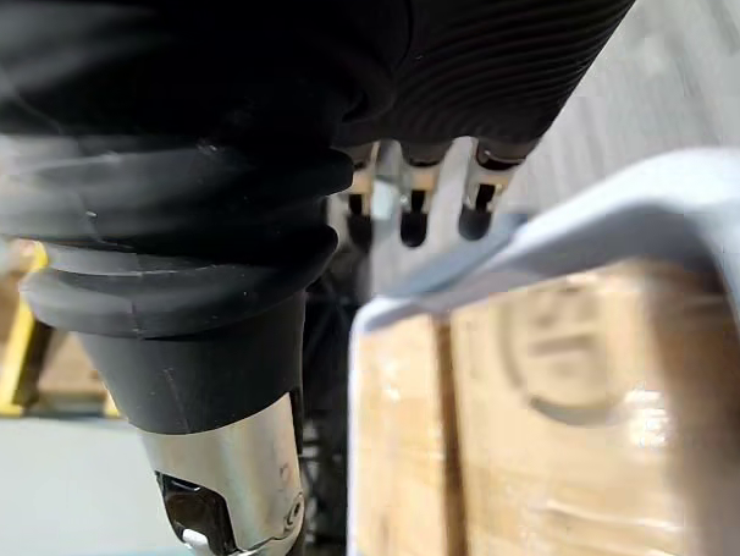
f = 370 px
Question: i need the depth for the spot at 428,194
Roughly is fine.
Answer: around 16 cm

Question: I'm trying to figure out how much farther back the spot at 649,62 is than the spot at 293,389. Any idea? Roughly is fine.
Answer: around 56 cm

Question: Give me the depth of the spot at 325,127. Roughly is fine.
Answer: around 6 cm

